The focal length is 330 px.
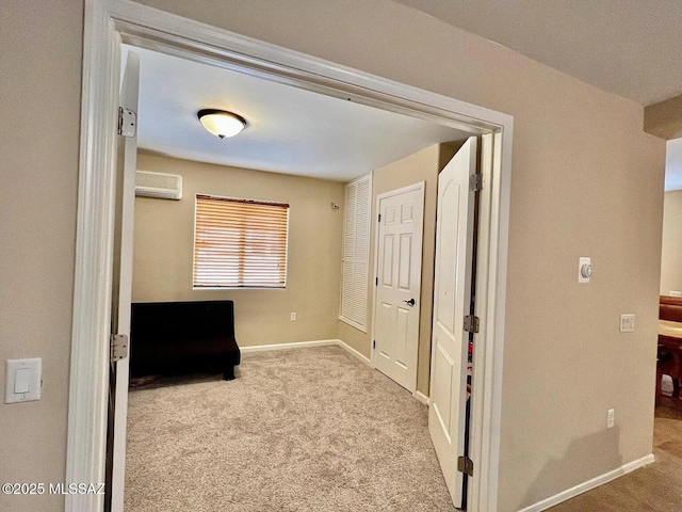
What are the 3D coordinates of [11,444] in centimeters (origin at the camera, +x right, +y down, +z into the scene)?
(-90, 51, 89)

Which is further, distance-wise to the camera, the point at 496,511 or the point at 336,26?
the point at 496,511

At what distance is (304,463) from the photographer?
214cm

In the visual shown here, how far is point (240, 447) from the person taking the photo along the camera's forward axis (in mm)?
2295

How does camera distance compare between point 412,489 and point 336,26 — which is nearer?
point 336,26

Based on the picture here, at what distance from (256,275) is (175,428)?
222 cm

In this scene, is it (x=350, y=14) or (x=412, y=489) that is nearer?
(x=350, y=14)

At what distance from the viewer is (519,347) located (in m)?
1.70

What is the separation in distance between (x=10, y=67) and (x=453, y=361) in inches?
85.8

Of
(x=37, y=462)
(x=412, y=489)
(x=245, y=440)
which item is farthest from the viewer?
(x=245, y=440)

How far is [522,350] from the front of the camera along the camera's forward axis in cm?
171

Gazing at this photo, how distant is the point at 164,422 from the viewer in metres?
2.59

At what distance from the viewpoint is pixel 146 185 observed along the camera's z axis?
3.80 metres

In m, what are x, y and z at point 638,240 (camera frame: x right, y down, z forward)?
(1.89, -0.10, 2.07)

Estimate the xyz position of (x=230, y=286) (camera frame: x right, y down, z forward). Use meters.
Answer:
(-1.46, 0.40, 4.32)

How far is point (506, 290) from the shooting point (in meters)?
1.64

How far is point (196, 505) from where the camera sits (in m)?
1.76

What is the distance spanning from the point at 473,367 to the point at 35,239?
1836 millimetres

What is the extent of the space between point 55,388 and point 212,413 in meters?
2.10

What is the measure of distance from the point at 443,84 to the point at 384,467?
225 centimetres

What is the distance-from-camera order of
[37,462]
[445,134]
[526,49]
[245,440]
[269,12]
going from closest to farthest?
[37,462]
[269,12]
[526,49]
[245,440]
[445,134]

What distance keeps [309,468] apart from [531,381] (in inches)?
56.8

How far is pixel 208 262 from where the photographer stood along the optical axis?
4.21 m
